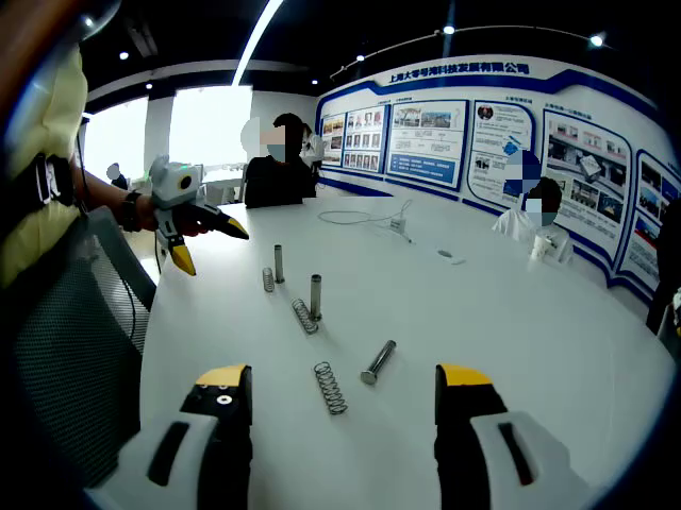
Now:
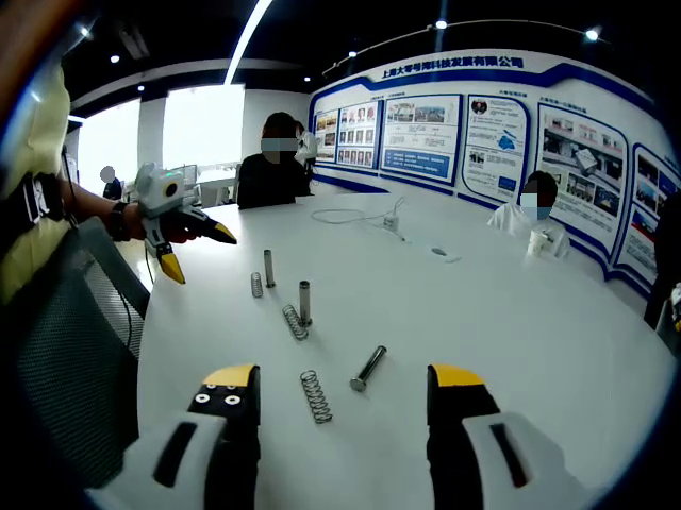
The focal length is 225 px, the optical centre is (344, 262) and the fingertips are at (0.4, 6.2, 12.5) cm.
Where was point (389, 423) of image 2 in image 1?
[399, 417]
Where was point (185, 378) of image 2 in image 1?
[189, 374]
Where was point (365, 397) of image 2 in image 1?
[375, 391]
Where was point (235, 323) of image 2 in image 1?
[245, 316]
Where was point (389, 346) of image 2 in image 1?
[397, 341]
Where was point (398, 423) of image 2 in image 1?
[405, 420]
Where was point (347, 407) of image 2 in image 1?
[359, 400]
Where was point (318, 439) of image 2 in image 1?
[331, 431]
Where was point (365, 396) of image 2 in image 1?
[375, 390]
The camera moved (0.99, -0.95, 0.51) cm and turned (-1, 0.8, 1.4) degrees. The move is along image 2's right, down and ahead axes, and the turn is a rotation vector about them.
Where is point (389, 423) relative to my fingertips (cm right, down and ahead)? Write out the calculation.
Match in image 1: (399, 417)
Lens distortion: too large to triangulate
Depth by eye ≈ 15.3 cm
Right of the camera ≈ 3.9 cm
Down from the camera ≈ 13.8 cm
From the fingertips = (right, down, depth) - fingertips = (3.9, 13.8, 15.3) - (0.4, 6.2, 12.5) = (3.5, 7.6, 2.8) cm
Between the fingers? no
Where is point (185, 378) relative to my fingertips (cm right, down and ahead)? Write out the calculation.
Match in image 1: (189, 374)
Lens distortion: too large to triangulate
Depth by eye ≈ 16.1 cm
Right of the camera ≈ -16.0 cm
Down from the camera ≈ 11.7 cm
From the fingertips = (right, down, depth) - fingertips = (-16.0, 11.7, 16.1) - (0.4, 6.2, 12.5) = (-16.4, 5.5, 3.6) cm
Between the fingers? no
